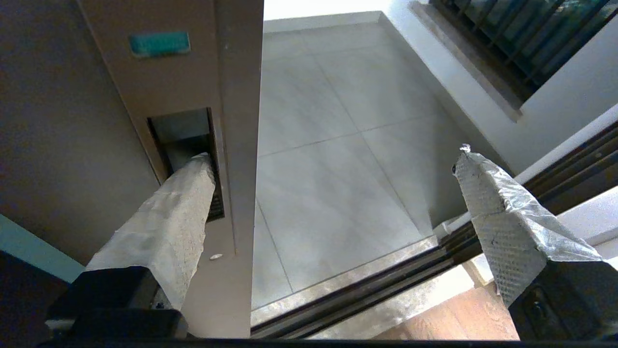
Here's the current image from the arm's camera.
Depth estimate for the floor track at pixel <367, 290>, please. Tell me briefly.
Roughly 1.14 meters from the viewpoint.
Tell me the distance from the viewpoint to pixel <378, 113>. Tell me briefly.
About 1.57 meters.
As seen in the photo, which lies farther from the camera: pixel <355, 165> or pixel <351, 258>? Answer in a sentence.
It's pixel <355, 165>.
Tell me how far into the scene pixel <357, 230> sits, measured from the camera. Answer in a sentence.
The camera is 1.28 meters from pixel <357, 230>.
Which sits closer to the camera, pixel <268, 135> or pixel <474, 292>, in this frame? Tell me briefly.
Going with pixel <474, 292>.
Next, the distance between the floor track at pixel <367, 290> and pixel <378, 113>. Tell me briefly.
Best guess: 0.86 meters.
